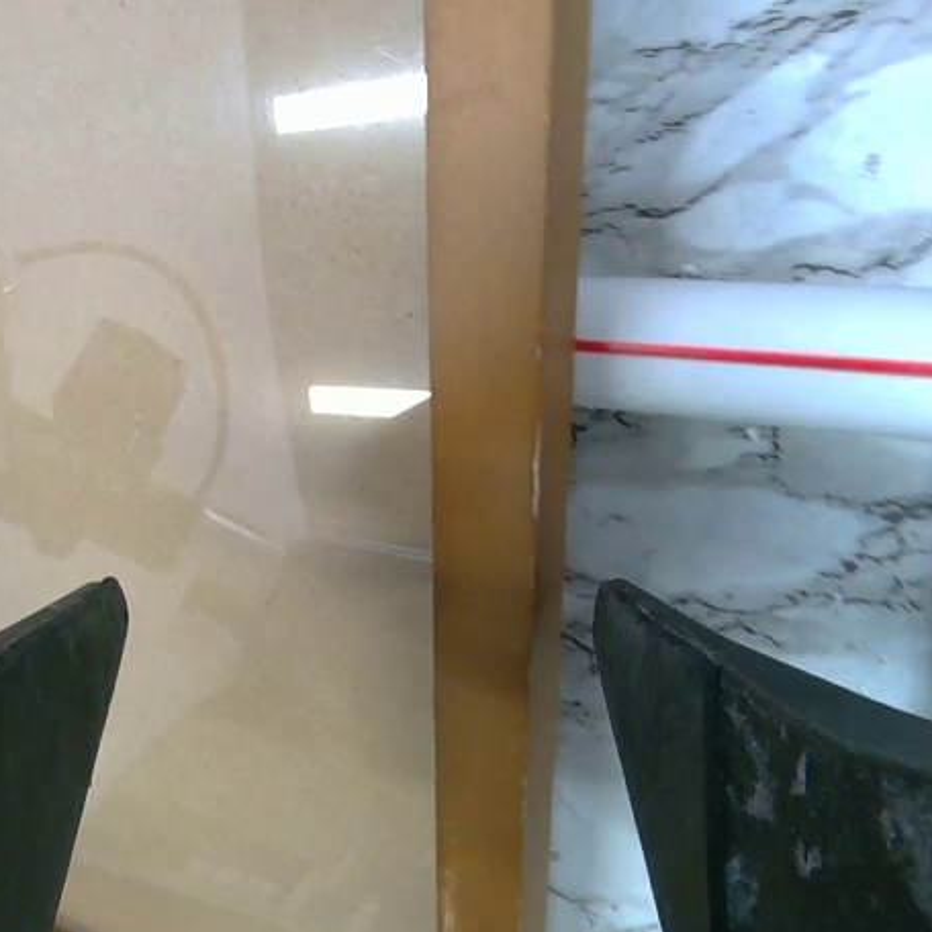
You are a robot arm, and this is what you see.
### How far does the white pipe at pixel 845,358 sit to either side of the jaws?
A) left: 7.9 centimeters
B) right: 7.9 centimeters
B

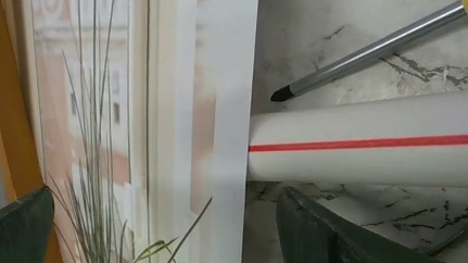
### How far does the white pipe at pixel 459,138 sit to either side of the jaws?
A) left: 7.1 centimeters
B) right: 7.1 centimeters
B

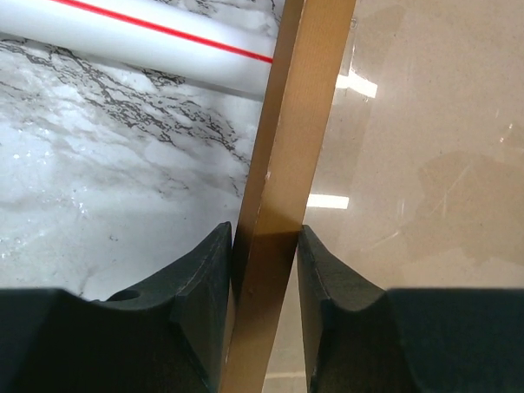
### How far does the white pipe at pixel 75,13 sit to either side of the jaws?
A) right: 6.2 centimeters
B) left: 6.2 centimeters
B

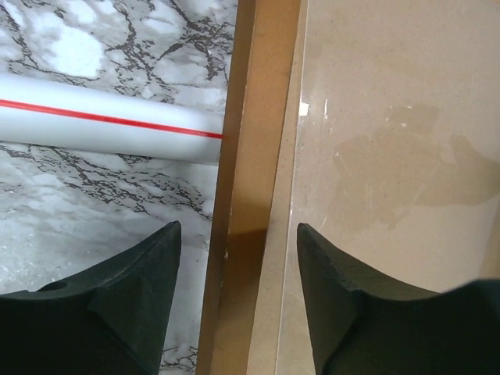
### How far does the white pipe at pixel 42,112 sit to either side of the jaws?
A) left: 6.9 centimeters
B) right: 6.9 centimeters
A

